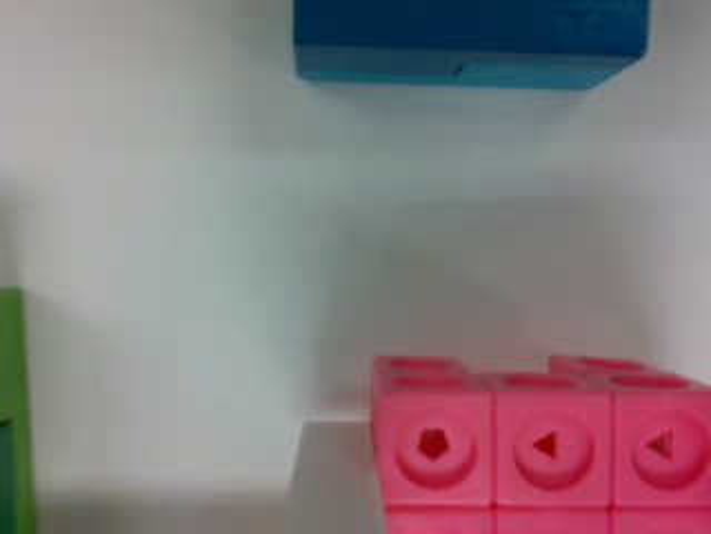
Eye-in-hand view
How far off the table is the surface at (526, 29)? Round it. ~0.03 m.
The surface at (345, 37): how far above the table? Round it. ~0.03 m.
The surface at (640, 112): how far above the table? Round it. ~0.00 m.
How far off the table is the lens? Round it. ~0.16 m.
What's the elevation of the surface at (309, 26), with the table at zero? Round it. ~0.03 m.
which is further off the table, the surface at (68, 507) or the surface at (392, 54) The surface at (392, 54).
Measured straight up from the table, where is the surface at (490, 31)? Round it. ~0.03 m.
